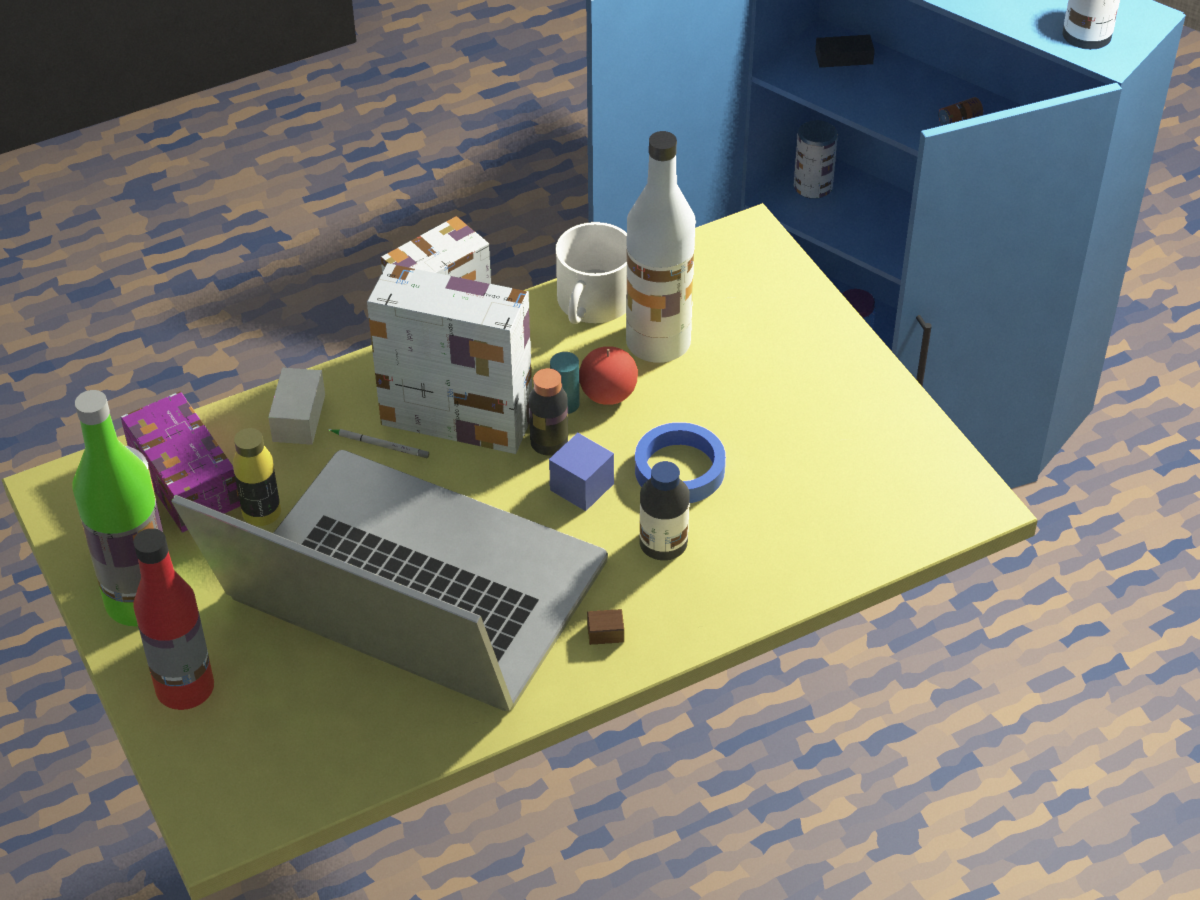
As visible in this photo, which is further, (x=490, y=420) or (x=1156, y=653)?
(x=1156, y=653)

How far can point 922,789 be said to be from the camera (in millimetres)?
3256

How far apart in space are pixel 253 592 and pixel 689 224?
2.047 ft

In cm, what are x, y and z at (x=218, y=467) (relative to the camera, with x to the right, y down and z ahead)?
(-41.0, 1.9, 236.7)

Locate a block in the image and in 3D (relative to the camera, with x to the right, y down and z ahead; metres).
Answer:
[297,406], at (-0.337, -0.048, 2.456)

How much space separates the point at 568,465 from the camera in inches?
93.78

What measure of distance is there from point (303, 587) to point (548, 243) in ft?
6.432

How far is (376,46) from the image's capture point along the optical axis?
4.460 meters

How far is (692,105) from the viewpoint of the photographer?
3474mm

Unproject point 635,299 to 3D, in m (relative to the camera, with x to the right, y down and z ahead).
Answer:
(0.040, -0.171, 2.499)

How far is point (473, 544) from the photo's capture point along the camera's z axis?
7.736 ft

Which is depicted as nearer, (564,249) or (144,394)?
(564,249)

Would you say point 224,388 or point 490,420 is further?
point 224,388

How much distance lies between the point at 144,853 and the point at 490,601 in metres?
1.121

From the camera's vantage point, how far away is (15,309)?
3.949m

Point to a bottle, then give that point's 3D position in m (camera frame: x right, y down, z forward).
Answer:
(664, 513), at (0.067, 0.066, 2.300)

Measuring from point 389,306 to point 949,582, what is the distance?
4.782ft

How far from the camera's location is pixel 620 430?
2485 millimetres

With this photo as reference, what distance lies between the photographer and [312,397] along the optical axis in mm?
2465
